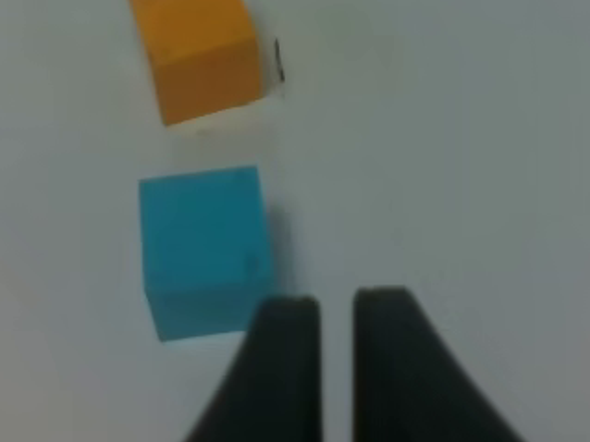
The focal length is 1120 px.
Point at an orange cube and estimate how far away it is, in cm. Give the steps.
Location: (195, 41)
Edges: (146, 56), (254, 25)
Apparent span = √((254 − 146)² + (56 − 25)²) = 112 px
Real span ≈ 4.0 cm
Distance from the camera = focal length × real span / apparent span = 1120 × 4.0 / 112 = 40.0 cm
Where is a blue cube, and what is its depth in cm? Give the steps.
Location: (206, 248)
Edges: (194, 174), (217, 333)
Apparent span = √((217 − 194)² + (333 − 174)²) = 161 px
Real span ≈ 5.3 cm
Distance from the camera = focal length × real span / apparent span = 1120 × 5.3 / 161 = 36.9 cm
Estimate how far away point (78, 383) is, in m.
0.36
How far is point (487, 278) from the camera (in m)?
0.38
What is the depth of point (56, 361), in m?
0.37
